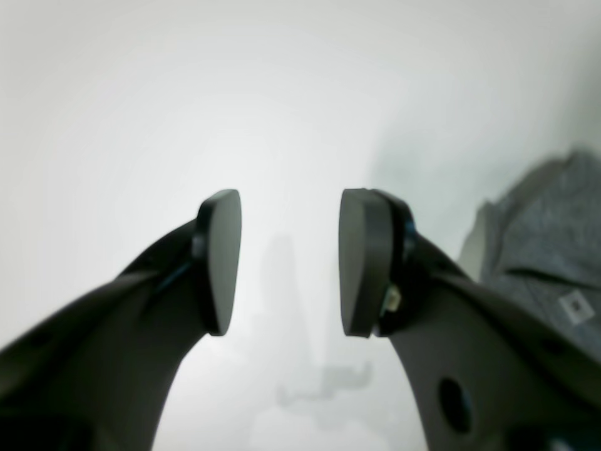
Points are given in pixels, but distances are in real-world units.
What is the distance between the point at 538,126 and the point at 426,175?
74 mm

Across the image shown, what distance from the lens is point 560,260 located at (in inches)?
7.92

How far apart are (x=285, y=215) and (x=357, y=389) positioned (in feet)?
0.40

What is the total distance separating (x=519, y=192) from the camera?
21.0 cm

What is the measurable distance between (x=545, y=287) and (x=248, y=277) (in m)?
0.18

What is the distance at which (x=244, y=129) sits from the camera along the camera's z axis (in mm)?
232

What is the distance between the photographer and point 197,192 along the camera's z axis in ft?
0.77

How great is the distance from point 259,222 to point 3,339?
20.5cm

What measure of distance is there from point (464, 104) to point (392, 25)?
0.07 meters

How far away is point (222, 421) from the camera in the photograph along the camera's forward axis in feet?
0.74

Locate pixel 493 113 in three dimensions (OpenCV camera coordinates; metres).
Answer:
(0.121, -0.071, 0.212)

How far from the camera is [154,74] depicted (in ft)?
0.78

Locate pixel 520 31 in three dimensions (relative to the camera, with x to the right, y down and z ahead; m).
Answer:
(0.136, -0.120, 0.209)

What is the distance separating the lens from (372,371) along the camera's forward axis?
218 millimetres

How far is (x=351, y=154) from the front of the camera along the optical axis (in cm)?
22.4

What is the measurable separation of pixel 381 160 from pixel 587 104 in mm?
128

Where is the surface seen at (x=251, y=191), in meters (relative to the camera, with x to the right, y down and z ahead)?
(-0.033, -0.023, 0.231)

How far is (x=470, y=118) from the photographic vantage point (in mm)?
214
